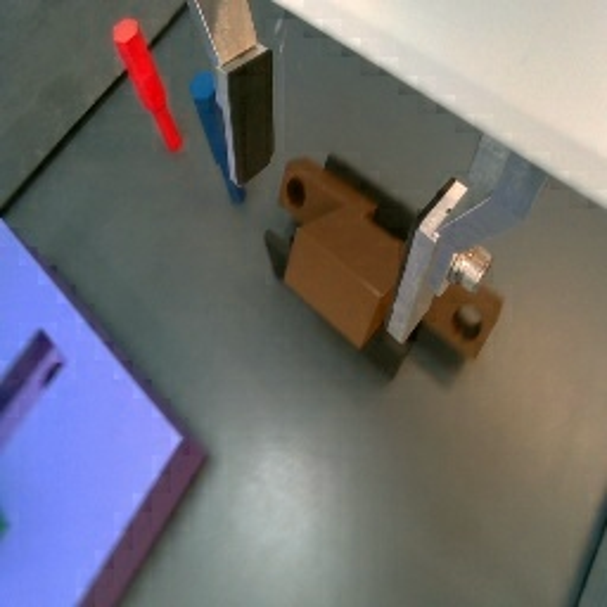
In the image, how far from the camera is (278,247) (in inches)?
10.91

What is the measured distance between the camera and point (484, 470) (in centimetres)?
25.7

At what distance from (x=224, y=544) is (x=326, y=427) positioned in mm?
95

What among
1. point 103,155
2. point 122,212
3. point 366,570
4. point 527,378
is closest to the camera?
point 366,570

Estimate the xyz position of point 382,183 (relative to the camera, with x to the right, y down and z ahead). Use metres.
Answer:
(0.080, -0.085, 0.343)

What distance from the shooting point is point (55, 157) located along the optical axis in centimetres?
40.5

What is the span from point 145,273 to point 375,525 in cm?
25.2

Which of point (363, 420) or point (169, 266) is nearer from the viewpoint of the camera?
point (363, 420)

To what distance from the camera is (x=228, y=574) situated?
25.5 cm

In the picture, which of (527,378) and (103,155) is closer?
(527,378)

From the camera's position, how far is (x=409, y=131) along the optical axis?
35.8 centimetres

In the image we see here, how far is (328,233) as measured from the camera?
9.24 inches

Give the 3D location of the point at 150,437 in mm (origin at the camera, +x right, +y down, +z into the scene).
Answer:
(-94, 63, 237)

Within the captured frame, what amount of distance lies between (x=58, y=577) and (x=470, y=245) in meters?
0.258

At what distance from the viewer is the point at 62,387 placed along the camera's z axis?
0.255 metres

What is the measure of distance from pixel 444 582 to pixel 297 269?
0.590 ft

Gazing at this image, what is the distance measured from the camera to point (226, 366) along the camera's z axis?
30.4 cm

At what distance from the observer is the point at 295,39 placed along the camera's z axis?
418 mm

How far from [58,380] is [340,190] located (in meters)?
0.231

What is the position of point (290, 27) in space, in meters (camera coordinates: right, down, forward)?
(-0.007, -0.241, 0.425)

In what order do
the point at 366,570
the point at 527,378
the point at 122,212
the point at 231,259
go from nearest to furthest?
the point at 366,570 → the point at 527,378 → the point at 231,259 → the point at 122,212

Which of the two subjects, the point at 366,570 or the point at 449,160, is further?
the point at 449,160

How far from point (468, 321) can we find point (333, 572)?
0.553ft
